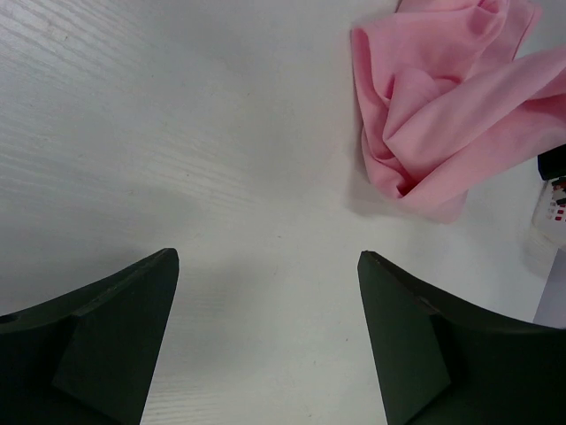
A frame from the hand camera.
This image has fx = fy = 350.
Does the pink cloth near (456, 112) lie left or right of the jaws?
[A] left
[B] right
[B]
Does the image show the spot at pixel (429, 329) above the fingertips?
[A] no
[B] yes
[A]
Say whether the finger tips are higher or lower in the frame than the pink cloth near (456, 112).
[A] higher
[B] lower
[B]
